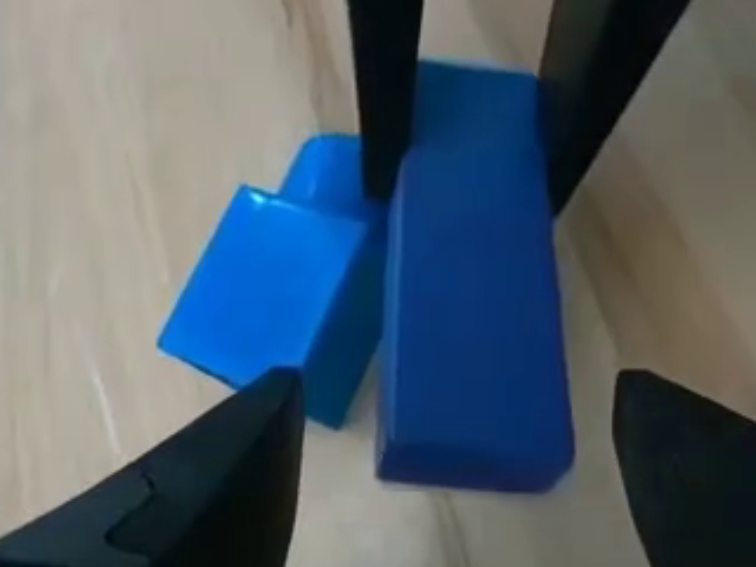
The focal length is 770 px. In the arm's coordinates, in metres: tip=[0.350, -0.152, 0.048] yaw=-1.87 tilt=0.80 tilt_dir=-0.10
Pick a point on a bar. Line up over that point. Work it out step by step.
Bar: at (468, 322)
Where the gripper would land: (459, 415)
Error right in the image ≈ 0.002 m
Error up in the image ≈ 0.011 m
Image right, in the arm's axes = (cos(yaw), sin(yaw)) = (cos(-1.87), sin(-1.87)) = (-0.295, -0.956)
Image up, in the arm's axes = (-sin(yaw), cos(yaw)) = (0.956, -0.295)
Move = error right * image right + error up * image up = 0.002 * (-0.295, -0.956) + 0.011 * (0.956, -0.295) = (0.010, -0.005) m
Goal = tip + move = (0.350, -0.152) + (0.010, -0.005) = (0.360, -0.157) m
Distance to move = sqrt(0.010^2 + (-0.005)^2) = 0.011 m
Lined up before the move (within 0.02 m)? 0.011 < 0.02, so yes
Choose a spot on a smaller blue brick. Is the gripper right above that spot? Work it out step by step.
Smaller blue brick: at (265, 298)
Where the gripper would land: (459, 415)
Error right in the image ≈ -0.040 m
Error up in the image ≈ 0.032 m
Image right, in the arm's axes = (cos(yaw), sin(yaw)) = (cos(-1.87), sin(-1.87)) = (-0.295, -0.956)
Image up, in the arm's axes = (-sin(yaw), cos(yaw)) = (0.956, -0.295)
Move = error right * image right + error up * image up = -0.040 * (-0.295, -0.956) + 0.032 * (0.956, -0.295) = (0.042, 0.029) m
Goal = tip + move = (0.350, -0.152) + (0.042, 0.029) = (0.392, -0.123) m
Distance to move = sqrt(0.042^2 + 0.029^2) = 0.051 m
Lined up (within 0.02 m)? 0.051 >= 0.02, so no
